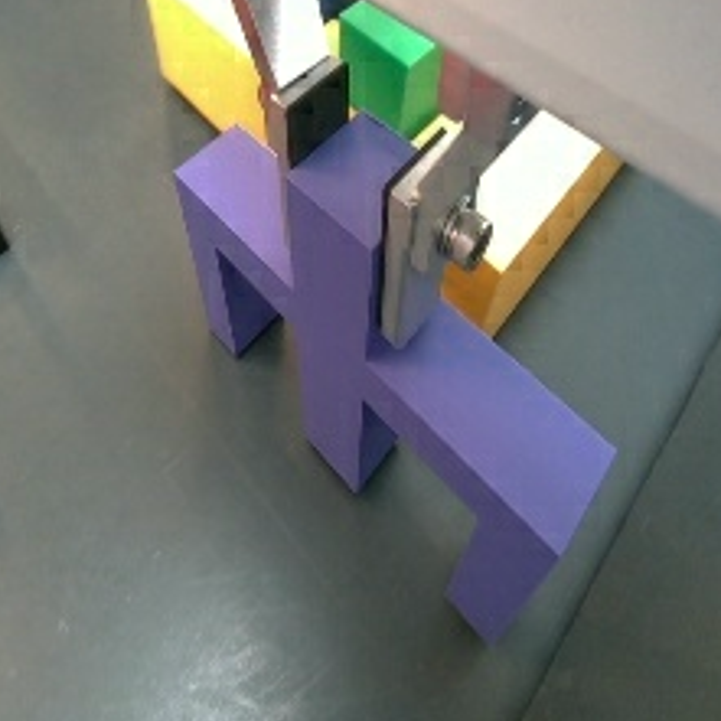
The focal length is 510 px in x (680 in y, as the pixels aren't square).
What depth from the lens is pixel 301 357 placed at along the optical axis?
183 millimetres

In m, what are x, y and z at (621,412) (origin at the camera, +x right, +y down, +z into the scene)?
(0.117, 0.018, 0.234)

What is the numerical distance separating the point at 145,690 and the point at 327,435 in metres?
0.09

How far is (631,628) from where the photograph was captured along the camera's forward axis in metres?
0.17

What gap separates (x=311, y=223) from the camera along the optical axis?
13.8cm

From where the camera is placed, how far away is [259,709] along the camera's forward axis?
0.17 m

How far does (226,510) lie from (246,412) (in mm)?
34

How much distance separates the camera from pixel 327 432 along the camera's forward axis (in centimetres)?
19.9

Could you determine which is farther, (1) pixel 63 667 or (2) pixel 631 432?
(2) pixel 631 432

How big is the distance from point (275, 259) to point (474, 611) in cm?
11.4

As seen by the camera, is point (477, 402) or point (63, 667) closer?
point (477, 402)

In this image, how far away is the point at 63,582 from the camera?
0.594 ft

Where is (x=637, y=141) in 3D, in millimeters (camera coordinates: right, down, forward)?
(35, -21, 67)

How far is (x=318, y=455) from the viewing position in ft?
0.70

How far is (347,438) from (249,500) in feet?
0.15

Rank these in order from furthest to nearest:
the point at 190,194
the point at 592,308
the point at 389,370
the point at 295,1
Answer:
1. the point at 592,308
2. the point at 190,194
3. the point at 389,370
4. the point at 295,1

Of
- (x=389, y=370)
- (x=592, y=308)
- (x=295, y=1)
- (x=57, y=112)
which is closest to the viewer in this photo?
(x=295, y=1)

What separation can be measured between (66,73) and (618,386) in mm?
341

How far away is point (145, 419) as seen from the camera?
0.21 meters

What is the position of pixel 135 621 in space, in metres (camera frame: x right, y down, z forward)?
(-0.082, 0.071, 0.178)

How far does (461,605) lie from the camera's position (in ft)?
0.59

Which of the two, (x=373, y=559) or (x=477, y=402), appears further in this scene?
(x=373, y=559)

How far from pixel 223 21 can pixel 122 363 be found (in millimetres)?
134
